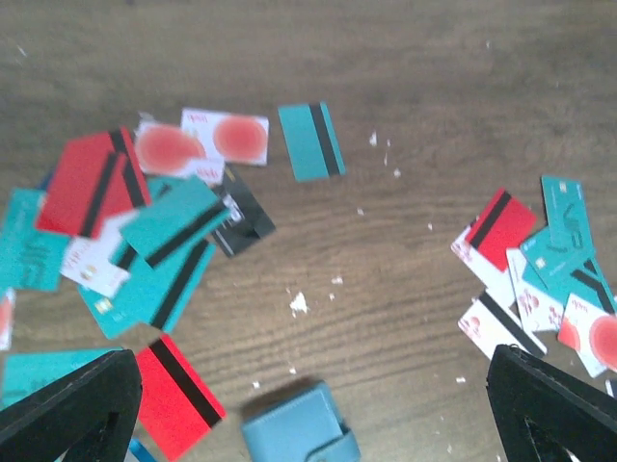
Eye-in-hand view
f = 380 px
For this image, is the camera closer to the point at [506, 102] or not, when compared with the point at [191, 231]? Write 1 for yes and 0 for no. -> 0
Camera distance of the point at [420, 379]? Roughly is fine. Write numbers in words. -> three hundred forty-five millimetres
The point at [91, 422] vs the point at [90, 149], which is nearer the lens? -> the point at [91, 422]
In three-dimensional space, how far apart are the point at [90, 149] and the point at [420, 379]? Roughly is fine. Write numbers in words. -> three hundred seventy-two millimetres
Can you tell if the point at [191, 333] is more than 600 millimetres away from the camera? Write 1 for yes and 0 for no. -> 0
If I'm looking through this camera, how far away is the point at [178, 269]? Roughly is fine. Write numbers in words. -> three hundred thirty-two millimetres
